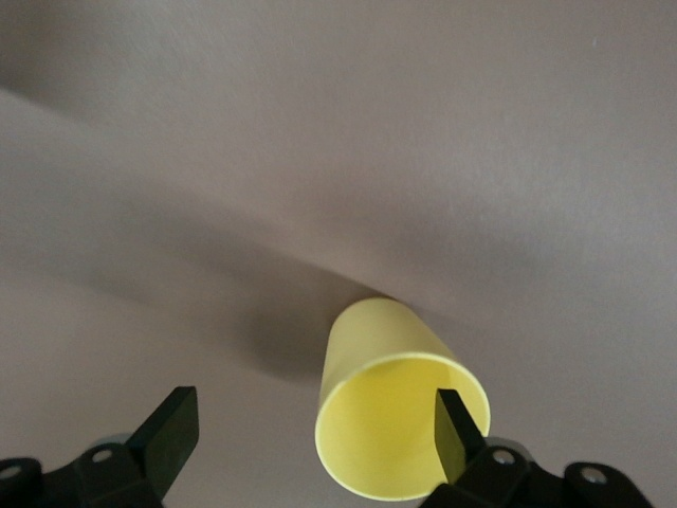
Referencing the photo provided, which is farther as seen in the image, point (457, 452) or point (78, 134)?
point (78, 134)

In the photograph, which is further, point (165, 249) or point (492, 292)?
point (492, 292)

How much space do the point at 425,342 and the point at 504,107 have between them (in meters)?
0.131

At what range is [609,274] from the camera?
24.9 cm

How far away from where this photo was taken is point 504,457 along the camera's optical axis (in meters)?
0.103

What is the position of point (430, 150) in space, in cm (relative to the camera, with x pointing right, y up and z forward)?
(4.7, 5.7, 21.8)

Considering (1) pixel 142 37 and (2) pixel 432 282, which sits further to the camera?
(2) pixel 432 282

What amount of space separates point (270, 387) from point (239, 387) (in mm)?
19

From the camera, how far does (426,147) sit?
21.8cm

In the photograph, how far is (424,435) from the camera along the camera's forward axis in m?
0.207

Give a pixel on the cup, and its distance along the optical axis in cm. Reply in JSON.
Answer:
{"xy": [398, 428], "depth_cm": 21.5}

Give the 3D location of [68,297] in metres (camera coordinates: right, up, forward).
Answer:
(-0.154, -0.022, 0.228)

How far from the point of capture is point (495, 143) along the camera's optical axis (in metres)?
0.220

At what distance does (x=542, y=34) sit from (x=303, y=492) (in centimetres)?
31.3

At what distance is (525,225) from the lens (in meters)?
0.235

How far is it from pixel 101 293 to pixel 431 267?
0.617 feet

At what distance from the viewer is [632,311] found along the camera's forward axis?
0.258m

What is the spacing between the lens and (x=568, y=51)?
0.208m
